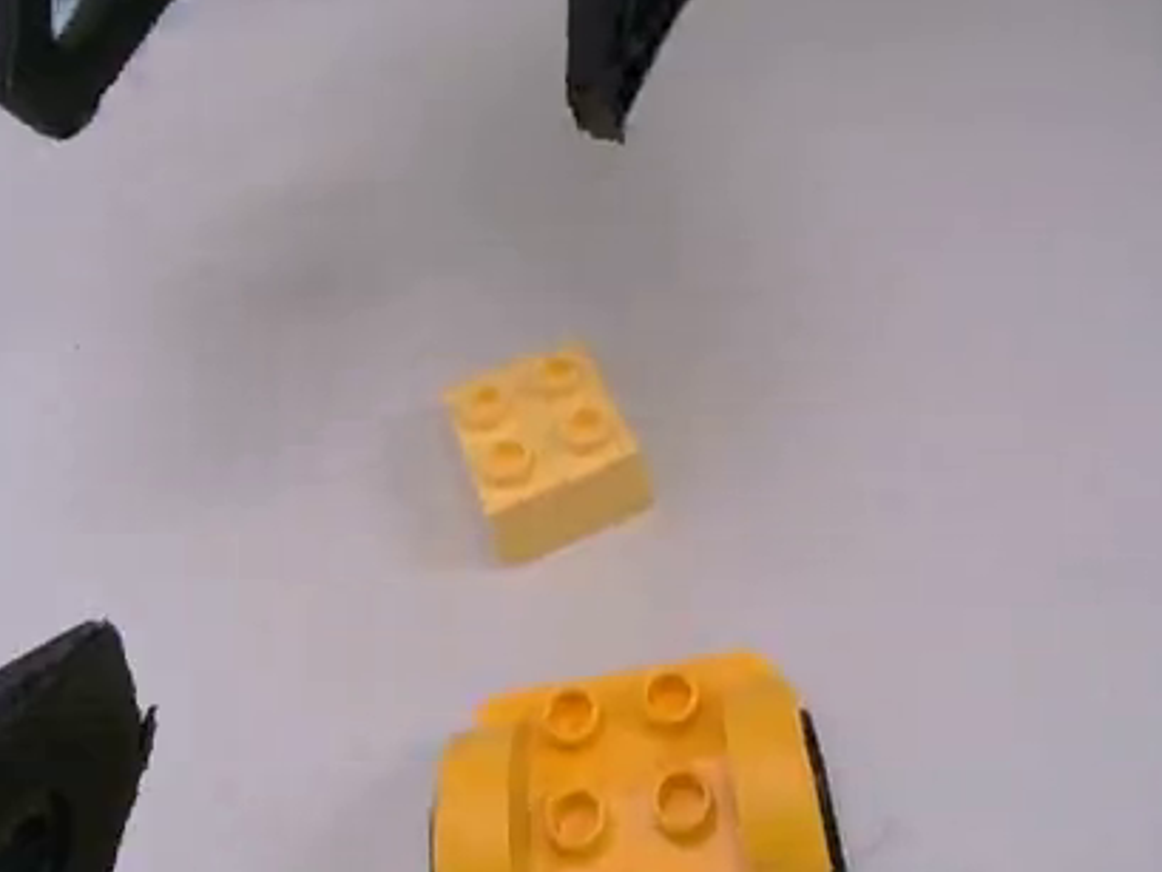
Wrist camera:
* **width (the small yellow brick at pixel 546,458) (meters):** 0.032
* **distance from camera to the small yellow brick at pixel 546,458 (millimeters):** 217
